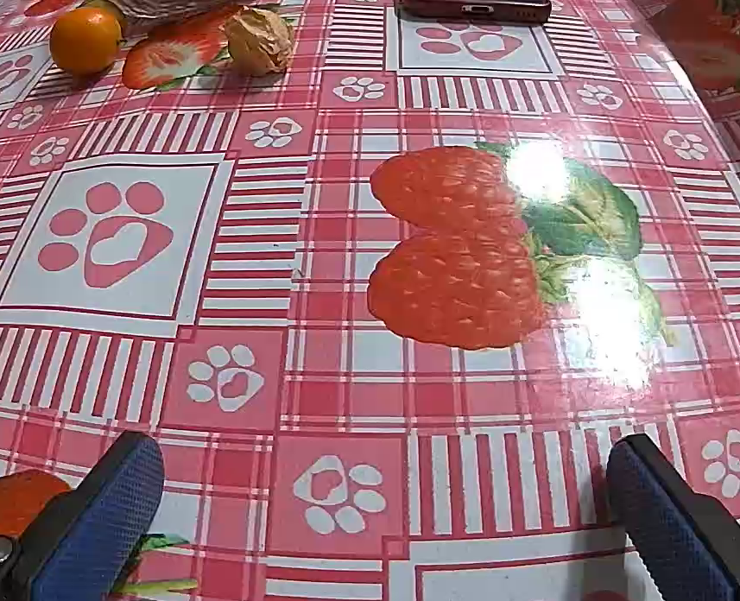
the camera and pixel (191, 532) more than 8 cm apart? Reply YES or NO. Answer: YES
If you measured straight from pixel (85, 572) to pixel (627, 129) with a ruler, what would you get (cm)? Roughly is fine. Digits only. Answer: 21
Guess how far pixel (627, 129) is from the lens. Answer in cm. Roughly is fine. Digits only. Answer: 18
is pixel (720, 23) further away than 12 cm from cam
Reply YES or NO. Answer: YES
